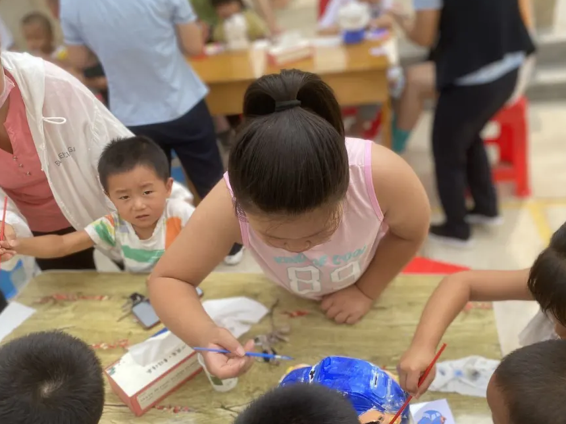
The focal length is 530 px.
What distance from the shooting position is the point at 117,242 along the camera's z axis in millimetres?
1628

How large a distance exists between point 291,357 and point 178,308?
29 cm

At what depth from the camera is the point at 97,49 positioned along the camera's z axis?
232 cm

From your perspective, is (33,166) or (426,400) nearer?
(426,400)

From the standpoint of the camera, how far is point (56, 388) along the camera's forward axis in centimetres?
89

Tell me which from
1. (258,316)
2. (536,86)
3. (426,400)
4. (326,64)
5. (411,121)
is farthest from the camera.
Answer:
(536,86)

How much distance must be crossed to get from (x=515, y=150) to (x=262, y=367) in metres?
2.45

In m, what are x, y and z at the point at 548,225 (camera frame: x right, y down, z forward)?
(1.49, 0.07, 2.90)

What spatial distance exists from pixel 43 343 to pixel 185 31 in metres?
1.87

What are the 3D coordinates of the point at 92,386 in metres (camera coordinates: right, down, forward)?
(-0.33, 0.30, 0.92)

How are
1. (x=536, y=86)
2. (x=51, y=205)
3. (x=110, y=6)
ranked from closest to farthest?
(x=51, y=205) → (x=110, y=6) → (x=536, y=86)

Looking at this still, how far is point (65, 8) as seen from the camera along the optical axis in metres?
2.28

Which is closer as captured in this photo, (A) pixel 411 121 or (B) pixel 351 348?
(B) pixel 351 348

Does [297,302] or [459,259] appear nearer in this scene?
[297,302]

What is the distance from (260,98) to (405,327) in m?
0.68

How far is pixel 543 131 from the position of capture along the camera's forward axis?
12.4 ft

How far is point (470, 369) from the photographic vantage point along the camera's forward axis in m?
1.18

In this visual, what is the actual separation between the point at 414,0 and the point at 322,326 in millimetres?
1619

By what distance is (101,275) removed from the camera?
1.64 m

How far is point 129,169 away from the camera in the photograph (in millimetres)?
1468

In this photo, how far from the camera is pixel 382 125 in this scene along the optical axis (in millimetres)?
3155

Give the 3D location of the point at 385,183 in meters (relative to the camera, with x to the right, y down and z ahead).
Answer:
(0.23, -0.06, 1.15)

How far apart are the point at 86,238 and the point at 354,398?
994 mm
